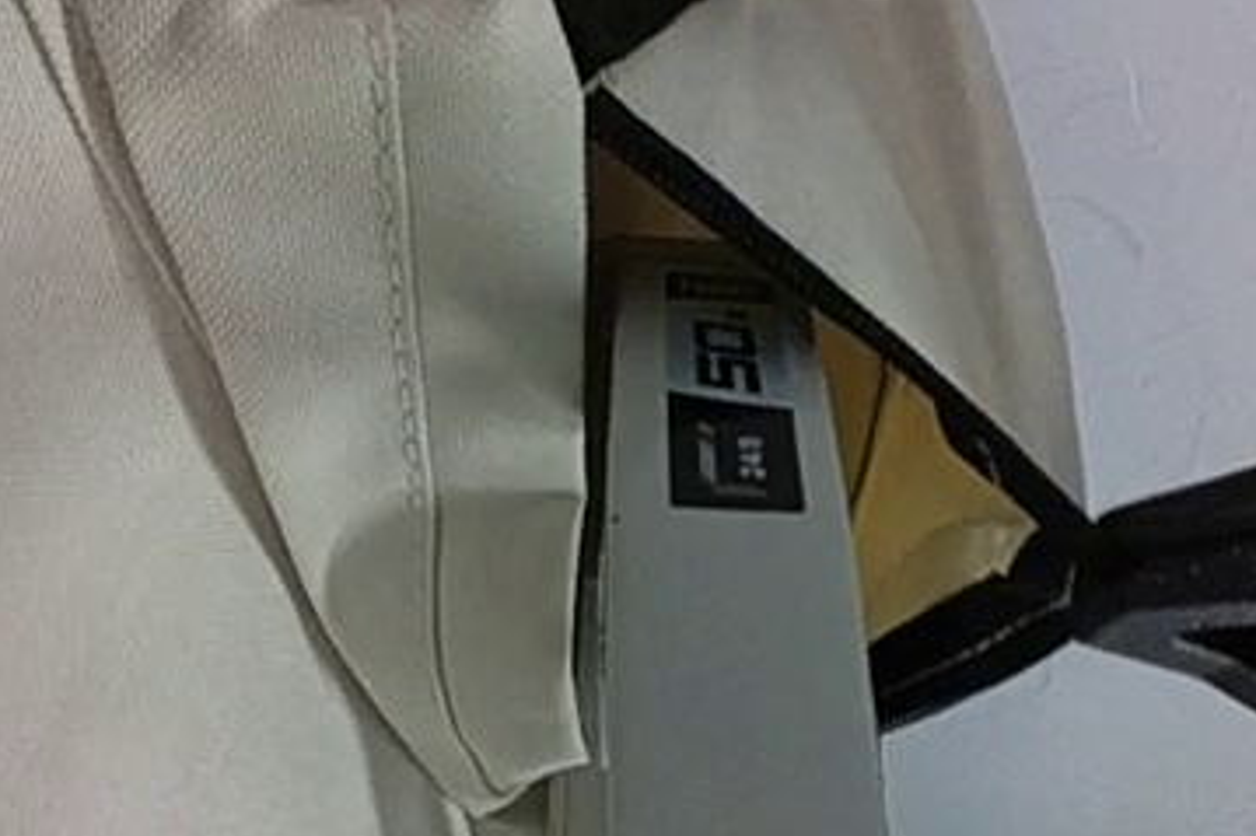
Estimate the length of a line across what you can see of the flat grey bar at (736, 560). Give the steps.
Real size ≈ 2.4 cm
Edges: (599, 566), (854, 556)
Apparent size = √((854 − 599)² + (566 − 556)²) = 255 px
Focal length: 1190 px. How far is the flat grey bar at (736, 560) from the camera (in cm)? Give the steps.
Distance = focal length × real size ÷ apparent size = 1190 × 2.4 ÷ 255 = 11.2 cm
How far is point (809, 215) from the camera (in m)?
0.137
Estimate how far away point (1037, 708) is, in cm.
73.8
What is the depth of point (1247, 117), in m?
0.531
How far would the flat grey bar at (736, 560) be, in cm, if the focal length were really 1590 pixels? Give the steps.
Distance = focal length × real size ÷ apparent size = 1590 × 2.4 ÷ 255 = 15.0 cm
